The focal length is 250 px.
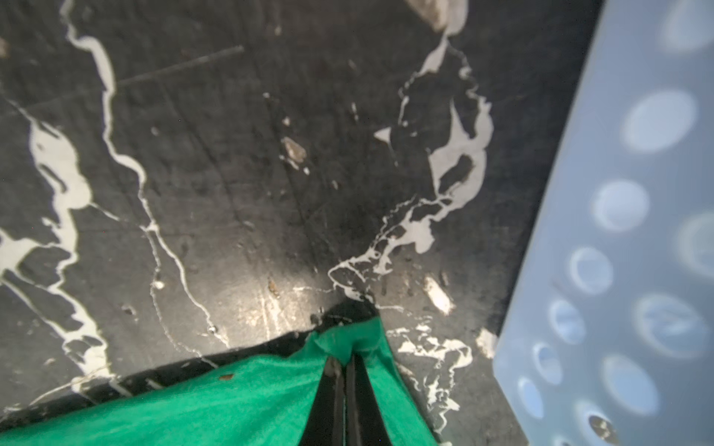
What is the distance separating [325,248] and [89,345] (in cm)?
9.5

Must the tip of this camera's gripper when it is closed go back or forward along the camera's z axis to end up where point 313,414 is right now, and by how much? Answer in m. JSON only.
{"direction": "back", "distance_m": 0.031}

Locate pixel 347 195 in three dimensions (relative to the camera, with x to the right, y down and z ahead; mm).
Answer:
(0, -8, 72)

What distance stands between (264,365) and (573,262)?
103 millimetres

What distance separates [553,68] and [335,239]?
0.224 ft

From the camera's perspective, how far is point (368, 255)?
0.262 feet

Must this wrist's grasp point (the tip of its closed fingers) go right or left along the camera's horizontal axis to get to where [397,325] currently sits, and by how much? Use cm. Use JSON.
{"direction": "right", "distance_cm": 1.8}

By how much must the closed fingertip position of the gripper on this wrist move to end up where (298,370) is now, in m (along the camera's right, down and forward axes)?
(-0.019, 0.001, 0.001)

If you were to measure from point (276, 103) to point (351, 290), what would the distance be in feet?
0.19

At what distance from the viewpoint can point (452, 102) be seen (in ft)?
0.20

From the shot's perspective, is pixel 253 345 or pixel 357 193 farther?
pixel 253 345

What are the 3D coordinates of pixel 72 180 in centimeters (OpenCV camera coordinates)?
(-7.3, -1.2, 6.7)

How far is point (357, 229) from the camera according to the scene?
76 mm

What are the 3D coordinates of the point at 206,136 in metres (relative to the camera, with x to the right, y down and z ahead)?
(-0.036, -0.021, 0.064)

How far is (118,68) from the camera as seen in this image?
0.187 ft

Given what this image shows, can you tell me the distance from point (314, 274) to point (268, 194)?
1.11 inches

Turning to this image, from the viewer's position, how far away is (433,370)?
0.10 metres

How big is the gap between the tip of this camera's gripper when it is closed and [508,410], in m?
0.09

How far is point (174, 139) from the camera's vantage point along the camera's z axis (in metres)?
0.06

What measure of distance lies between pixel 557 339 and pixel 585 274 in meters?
0.02

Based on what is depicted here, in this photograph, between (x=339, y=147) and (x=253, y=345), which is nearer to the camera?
(x=339, y=147)

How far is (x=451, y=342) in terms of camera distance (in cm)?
9.8

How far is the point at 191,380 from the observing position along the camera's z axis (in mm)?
100

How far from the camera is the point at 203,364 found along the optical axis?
0.10 meters
